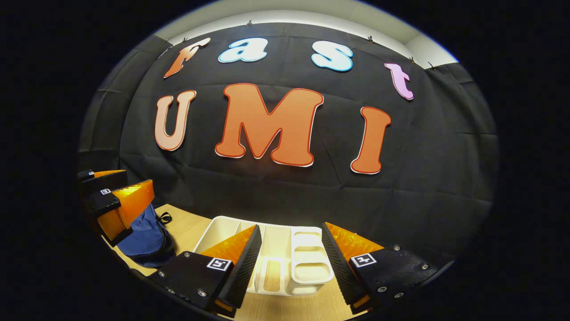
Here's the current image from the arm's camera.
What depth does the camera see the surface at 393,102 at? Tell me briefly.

Measured from the camera, the surface at 393,102 is 456 mm away.

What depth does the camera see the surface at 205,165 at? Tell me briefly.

Measured from the camera, the surface at 205,165 is 523 mm away.

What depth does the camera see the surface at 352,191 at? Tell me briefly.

Measured from the camera, the surface at 352,191 is 520 mm away.

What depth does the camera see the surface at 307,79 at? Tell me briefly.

Measured from the camera, the surface at 307,79 is 458 mm away.

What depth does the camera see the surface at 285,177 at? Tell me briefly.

Measured from the camera, the surface at 285,177 is 518 mm away.

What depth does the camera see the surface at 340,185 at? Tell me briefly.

Measured from the camera, the surface at 340,185 is 517 mm away.

